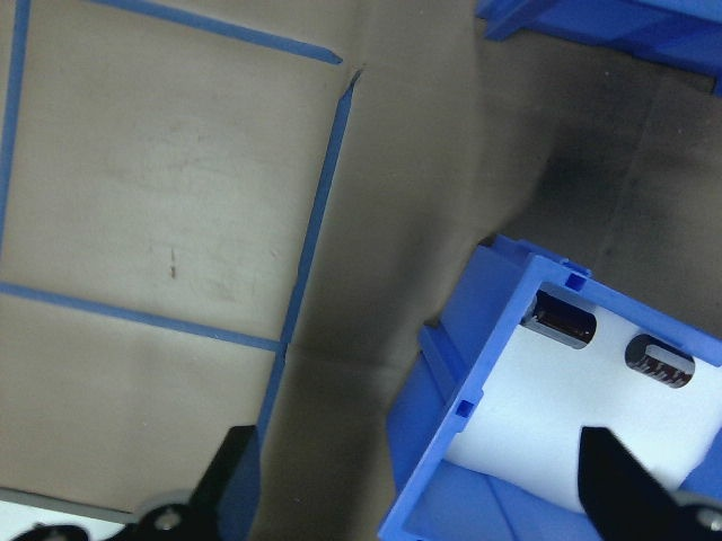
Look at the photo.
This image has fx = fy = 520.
Question: Estimate the distance between the camera and pixel [646, 58]. Roughly is fine.
Answer: 40 cm.

Question: Estimate how far from the lens pixel [73, 286] is. Roughly is fine.
Answer: 42 cm.

Question: i need the depth for pixel [454, 220]
Roughly is fine.
Answer: 43 cm.

Question: depth of pixel [588, 355]
Roughly is fine.
Answer: 43 cm.

Question: Find the distance between pixel [667, 460] and the camera. Roughly is fine.
Answer: 46 cm.

Question: Tell me the distance from the viewpoint to pixel [635, 97]. Roughly is fine.
Answer: 41 cm.

Question: Straight-line distance, pixel [588, 355] to pixel [454, 220]? Roughly is fine.
Answer: 16 cm.

Question: the depth at pixel [448, 494]? Roughly is fine.
Answer: 39 cm.

